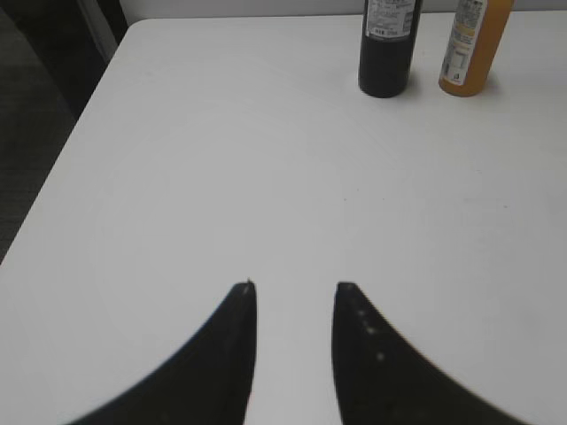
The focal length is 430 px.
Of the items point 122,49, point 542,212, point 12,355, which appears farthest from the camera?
point 122,49

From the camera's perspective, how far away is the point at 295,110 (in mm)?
526

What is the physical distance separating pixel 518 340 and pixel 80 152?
466 millimetres

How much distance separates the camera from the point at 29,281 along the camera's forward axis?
385mm

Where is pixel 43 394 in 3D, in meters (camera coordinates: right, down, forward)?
(-0.177, 0.142, 0.321)

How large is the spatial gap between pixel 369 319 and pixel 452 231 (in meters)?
0.329

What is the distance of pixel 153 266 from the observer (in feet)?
1.274

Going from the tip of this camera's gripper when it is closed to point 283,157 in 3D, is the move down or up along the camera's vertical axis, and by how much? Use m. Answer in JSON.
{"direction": "up", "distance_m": 0.079}

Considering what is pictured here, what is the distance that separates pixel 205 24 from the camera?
0.672 metres

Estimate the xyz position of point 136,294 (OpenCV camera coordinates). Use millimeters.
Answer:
(-127, 80, 371)

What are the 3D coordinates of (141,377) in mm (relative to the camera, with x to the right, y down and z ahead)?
(-107, 132, 325)

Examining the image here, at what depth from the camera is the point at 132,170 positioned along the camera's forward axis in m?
0.470

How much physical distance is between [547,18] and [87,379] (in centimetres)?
72.7

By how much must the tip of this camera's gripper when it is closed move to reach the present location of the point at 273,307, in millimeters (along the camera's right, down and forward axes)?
(-13, 56, 236)

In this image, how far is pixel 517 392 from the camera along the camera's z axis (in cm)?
30.4

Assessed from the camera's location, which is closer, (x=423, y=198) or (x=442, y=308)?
(x=442, y=308)

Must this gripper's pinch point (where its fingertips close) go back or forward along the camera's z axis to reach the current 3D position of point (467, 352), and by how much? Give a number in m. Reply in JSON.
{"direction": "forward", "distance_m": 0.204}

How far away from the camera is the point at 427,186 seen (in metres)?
0.434

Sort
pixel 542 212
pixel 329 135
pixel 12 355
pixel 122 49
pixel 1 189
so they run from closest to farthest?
pixel 12 355 → pixel 542 212 → pixel 329 135 → pixel 122 49 → pixel 1 189

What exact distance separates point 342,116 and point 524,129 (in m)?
0.200

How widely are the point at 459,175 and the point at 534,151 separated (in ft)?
0.295

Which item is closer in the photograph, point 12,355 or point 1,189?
point 12,355

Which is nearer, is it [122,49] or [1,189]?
[122,49]

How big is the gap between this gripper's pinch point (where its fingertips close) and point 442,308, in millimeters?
264

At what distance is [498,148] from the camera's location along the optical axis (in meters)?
0.465

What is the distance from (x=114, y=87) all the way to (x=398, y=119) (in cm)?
36.6

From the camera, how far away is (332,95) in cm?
54.1
